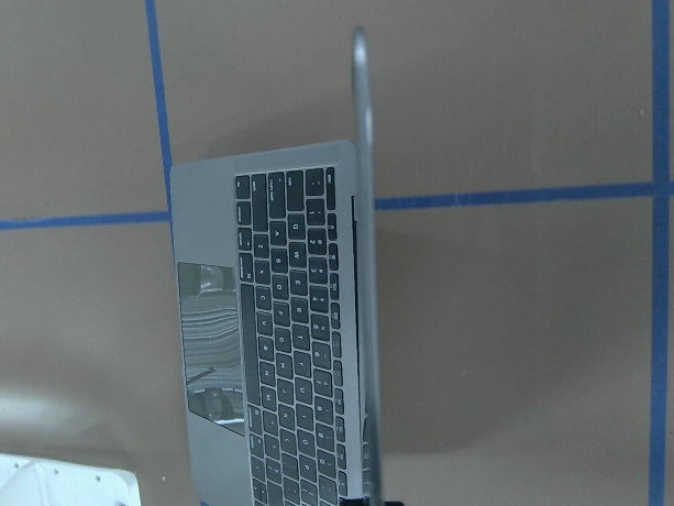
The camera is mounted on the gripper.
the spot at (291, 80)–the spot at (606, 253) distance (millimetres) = 277
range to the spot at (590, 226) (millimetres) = 365
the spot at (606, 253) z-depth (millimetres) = 364
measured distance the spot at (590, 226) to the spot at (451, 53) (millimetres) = 162
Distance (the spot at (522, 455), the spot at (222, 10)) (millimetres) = 442
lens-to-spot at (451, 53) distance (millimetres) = 382
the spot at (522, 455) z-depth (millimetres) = 399
